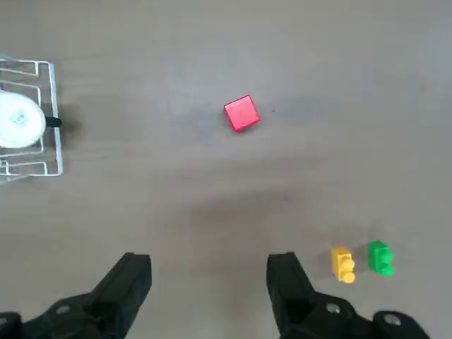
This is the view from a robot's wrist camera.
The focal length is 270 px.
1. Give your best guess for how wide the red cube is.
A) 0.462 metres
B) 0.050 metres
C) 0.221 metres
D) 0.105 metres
B)
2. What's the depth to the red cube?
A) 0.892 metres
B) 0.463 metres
B)
